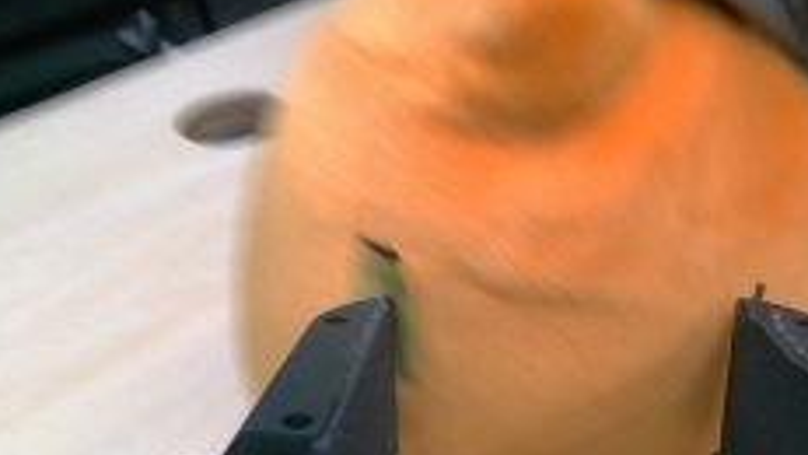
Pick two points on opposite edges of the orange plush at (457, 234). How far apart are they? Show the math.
Physical size: about 8.1 cm
Edge pixels: (278, 123), (723, 401)
Apparent size = sqrt((723 - 278)^2 + (401 - 123)^2) = 525 px
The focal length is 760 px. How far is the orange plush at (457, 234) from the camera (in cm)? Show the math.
Distance from the camera = focal length * physical size / apparent size = 760 * 8.1 / 525 = 11.7 cm
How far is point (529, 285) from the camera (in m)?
0.116
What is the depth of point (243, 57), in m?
0.388
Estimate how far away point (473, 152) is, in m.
0.122
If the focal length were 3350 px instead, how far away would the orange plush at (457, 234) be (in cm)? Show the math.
Distance from the camera = focal length * physical size / apparent size = 3350 * 8.1 / 525 = 51.7 cm
